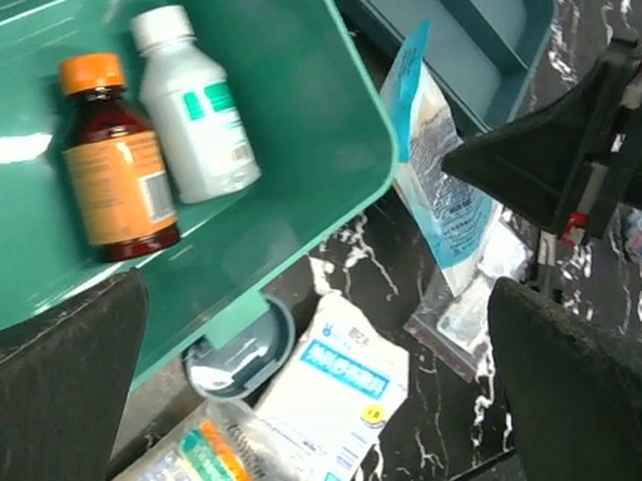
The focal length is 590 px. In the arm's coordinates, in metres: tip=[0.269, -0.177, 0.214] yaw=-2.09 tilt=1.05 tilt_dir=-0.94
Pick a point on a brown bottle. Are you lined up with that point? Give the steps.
Brown bottle: pixel (115, 159)
Where the gripper would land, going straight down: (128, 262)
Offset right in the picture ~ -0.008 m
Offset up in the picture ~ 0.048 m
Picture right, in the arm's axes = (cos(yaw), sin(yaw)) = (cos(-2.09), sin(-2.09)) = (-0.496, -0.868)
Picture up, in the arm's axes = (-sin(yaw), cos(yaw)) = (0.868, -0.496)
Move = offset right * picture right + offset up * picture up = -0.008 * (-0.496, -0.868) + 0.048 * (0.868, -0.496) = (0.046, -0.017) m
New position = tip + move = (0.269, -0.177) + (0.046, -0.017) = (0.315, -0.194) m
Length of the move = sqrt(0.046**2 + (-0.017)**2) = 0.049 m
Lined up (within 0.02 m)? 0.049 >= 0.02, so no
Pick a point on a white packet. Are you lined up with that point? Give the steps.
White packet: pixel (329, 404)
Where the gripper would land, going straight down: (128, 262)
Offset right in the picture ~ 0.136 m
Offset up in the picture ~ -0.095 m
Picture right, in the arm's axes = (cos(yaw), sin(yaw)) = (cos(-2.09), sin(-2.09)) = (-0.496, -0.868)
Picture up, in the arm's axes = (-sin(yaw), cos(yaw)) = (0.868, -0.496)
Move = offset right * picture right + offset up * picture up = 0.136 * (-0.496, -0.868) + (-0.095) * (0.868, -0.496) = (-0.150, -0.071) m
New position = tip + move = (0.269, -0.177) + (-0.150, -0.071) = (0.119, -0.248) m
Length of the move = sqrt((-0.150)**2 + (-0.071)**2) = 0.166 m
Lined up (within 0.02 m)? 0.166 >= 0.02, so no
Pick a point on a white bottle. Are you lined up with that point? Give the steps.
White bottle: pixel (185, 92)
Where the gripper would land, going straight down: (128, 262)
Offset right in the picture ~ 0.026 m
Offset up in the picture ~ 0.084 m
Picture right, in the arm's axes = (cos(yaw), sin(yaw)) = (cos(-2.09), sin(-2.09)) = (-0.496, -0.868)
Picture up, in the arm's axes = (-sin(yaw), cos(yaw)) = (0.868, -0.496)
Move = offset right * picture right + offset up * picture up = 0.026 * (-0.496, -0.868) + 0.084 * (0.868, -0.496) = (0.060, -0.064) m
New position = tip + move = (0.269, -0.177) + (0.060, -0.064) = (0.329, -0.241) m
Length of the move = sqrt(0.060**2 + (-0.064)**2) = 0.088 m
Lined up (within 0.02 m)? 0.088 >= 0.02, so no
